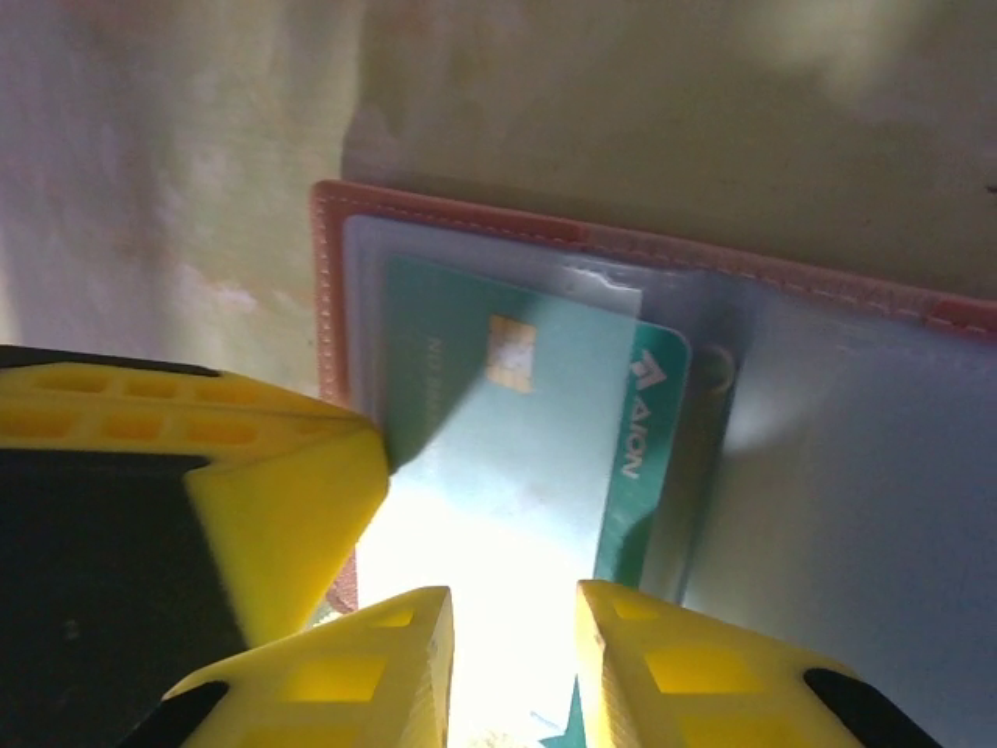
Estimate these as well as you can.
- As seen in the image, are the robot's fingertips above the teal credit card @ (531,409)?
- No.
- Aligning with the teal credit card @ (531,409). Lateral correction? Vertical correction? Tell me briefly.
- Shift 3 mm to the right and 29 mm up.
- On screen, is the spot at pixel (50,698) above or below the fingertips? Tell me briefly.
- The spot at pixel (50,698) appears below the fingertips in the image.
